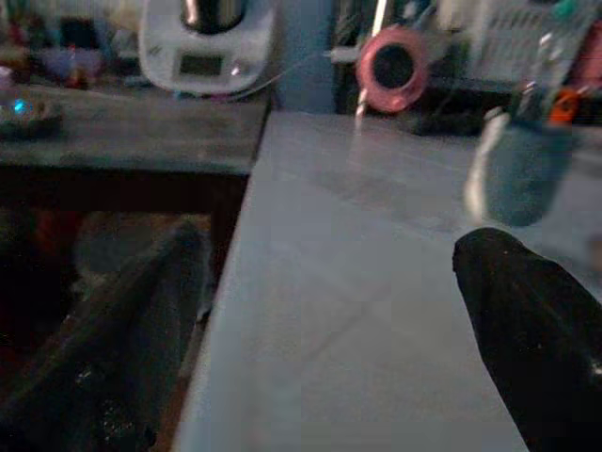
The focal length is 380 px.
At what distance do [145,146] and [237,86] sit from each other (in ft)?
1.079

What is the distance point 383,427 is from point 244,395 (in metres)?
0.068

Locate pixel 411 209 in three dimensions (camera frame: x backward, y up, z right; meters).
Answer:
(-0.388, 0.011, 0.113)

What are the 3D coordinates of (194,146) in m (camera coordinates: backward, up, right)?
(-0.535, 0.103, -0.150)

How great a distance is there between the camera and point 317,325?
0.771ft

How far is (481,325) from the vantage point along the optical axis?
0.087m

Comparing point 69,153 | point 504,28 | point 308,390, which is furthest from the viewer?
point 504,28

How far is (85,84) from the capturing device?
0.836 m

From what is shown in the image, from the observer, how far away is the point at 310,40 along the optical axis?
0.908 metres

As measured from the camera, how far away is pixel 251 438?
0.555 feet

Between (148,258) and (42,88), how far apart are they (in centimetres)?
94.8

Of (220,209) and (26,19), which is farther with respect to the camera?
(26,19)

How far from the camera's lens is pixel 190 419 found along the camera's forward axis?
176mm

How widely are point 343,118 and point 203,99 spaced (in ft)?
0.981

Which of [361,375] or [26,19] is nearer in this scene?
[361,375]

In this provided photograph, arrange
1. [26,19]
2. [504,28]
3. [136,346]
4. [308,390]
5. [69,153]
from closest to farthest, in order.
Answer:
[136,346] → [308,390] → [69,153] → [504,28] → [26,19]

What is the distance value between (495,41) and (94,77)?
86.0 cm

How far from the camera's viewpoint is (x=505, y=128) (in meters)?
0.315

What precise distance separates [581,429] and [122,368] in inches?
2.89

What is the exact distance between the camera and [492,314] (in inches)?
3.22

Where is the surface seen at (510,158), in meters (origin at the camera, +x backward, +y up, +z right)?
(-0.319, 0.051, 0.176)

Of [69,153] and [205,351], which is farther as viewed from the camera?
[69,153]

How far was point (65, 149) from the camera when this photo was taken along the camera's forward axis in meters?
0.497
